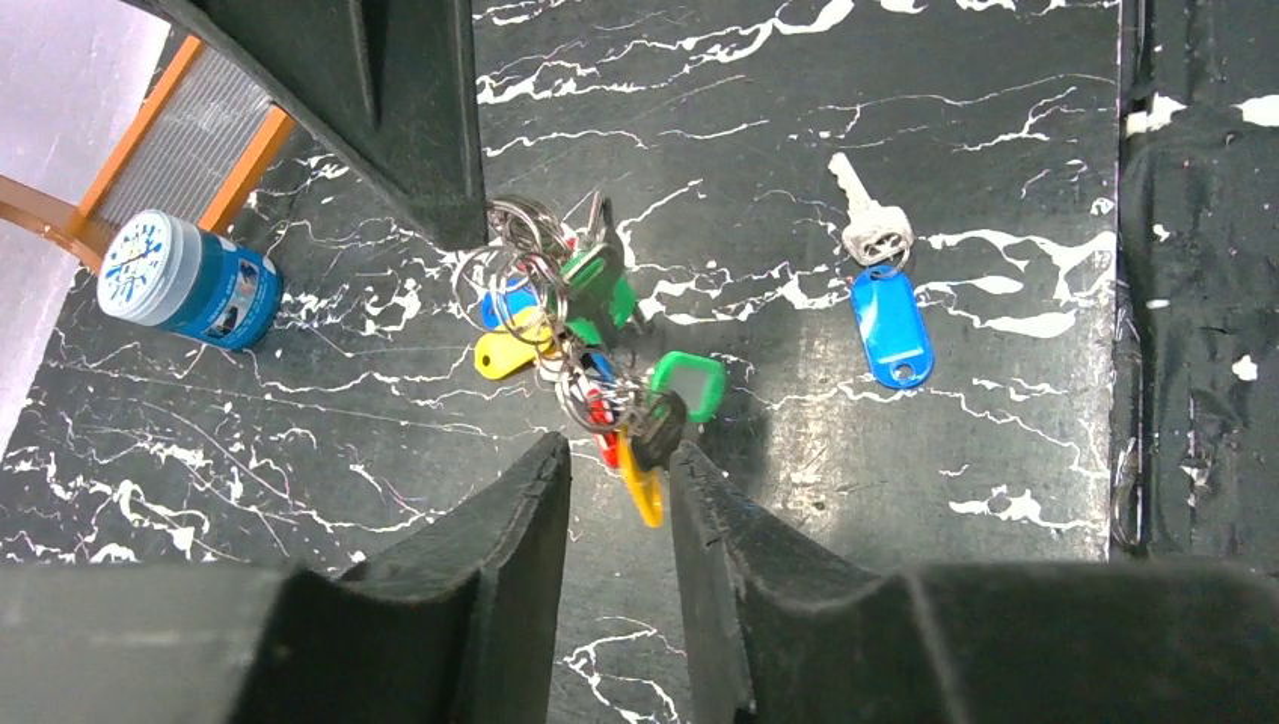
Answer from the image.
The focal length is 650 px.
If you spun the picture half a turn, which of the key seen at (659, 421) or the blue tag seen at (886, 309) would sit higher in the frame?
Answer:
The key.
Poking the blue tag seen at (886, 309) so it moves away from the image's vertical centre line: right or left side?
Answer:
Left.
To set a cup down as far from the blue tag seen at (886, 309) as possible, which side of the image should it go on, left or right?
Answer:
Left.
